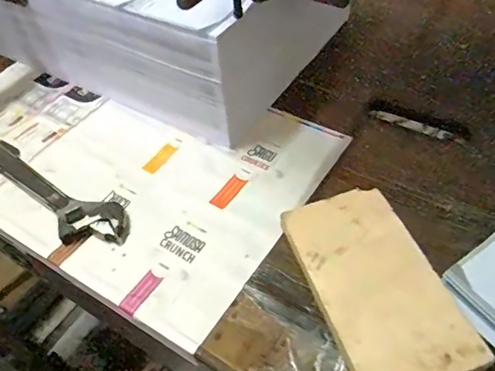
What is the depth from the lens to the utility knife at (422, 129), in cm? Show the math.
Edges: (369, 112), (465, 142)
True size parallel to the image plane ≈ 11.8 cm
Size in the image = √((465 − 369)² + (142 − 112)²) = 101 px
Focal length ≈ 470 px
Distance from the camera = focal length × true size ÷ size in the image = 470 × 11.8 ÷ 101 = 54.9 cm
